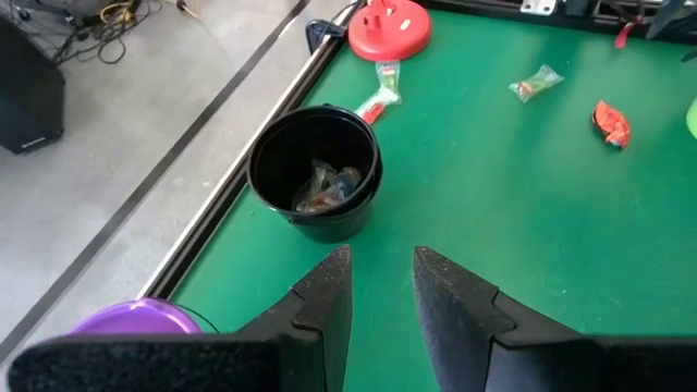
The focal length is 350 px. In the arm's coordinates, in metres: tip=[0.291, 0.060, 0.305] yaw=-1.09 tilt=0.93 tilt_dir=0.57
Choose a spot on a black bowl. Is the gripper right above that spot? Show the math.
Black bowl: at (316, 169)
Going straight down, the gripper lands at: (399, 376)
Error right in the picture: about -0.093 m
Error up in the picture: about 0.254 m
Picture right, in the arm's axes = (cos(yaw), sin(yaw)) = (cos(-1.09), sin(-1.09)) = (0.462, -0.887)
Picture up, in the arm's axes = (-sin(yaw), cos(yaw)) = (0.887, 0.462)
Move = error right * picture right + error up * picture up = -0.093 * (0.462, -0.887) + 0.254 * (0.887, 0.462) = (0.182, 0.200) m
Target = tip + move = (0.291, 0.060) + (0.182, 0.200) = (0.473, 0.260) m
Distance to move = sqrt(0.182^2 + 0.200^2) = 0.270 m
Lined up (within 0.02 m)? 0.270 >= 0.02, so no
